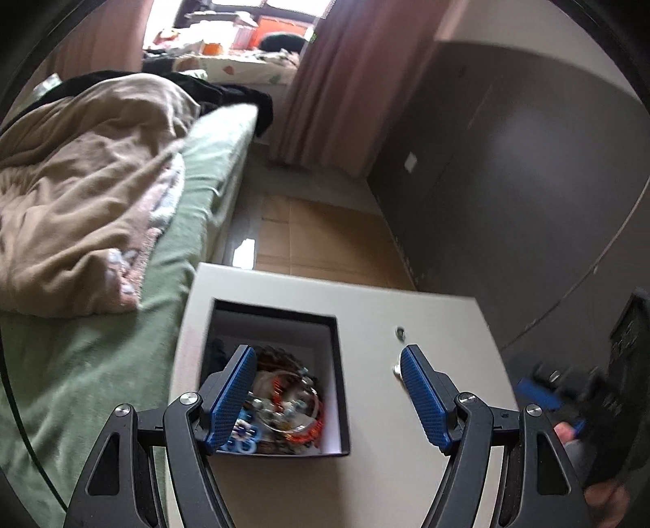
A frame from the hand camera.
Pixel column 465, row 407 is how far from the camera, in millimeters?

68 millimeters

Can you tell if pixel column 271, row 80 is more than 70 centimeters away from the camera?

yes

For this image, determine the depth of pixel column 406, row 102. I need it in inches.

45.0 inches

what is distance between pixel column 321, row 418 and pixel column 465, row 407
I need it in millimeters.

145 millimeters

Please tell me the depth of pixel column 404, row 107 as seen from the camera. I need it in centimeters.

117.5 centimeters

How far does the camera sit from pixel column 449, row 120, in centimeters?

86.6 centimeters

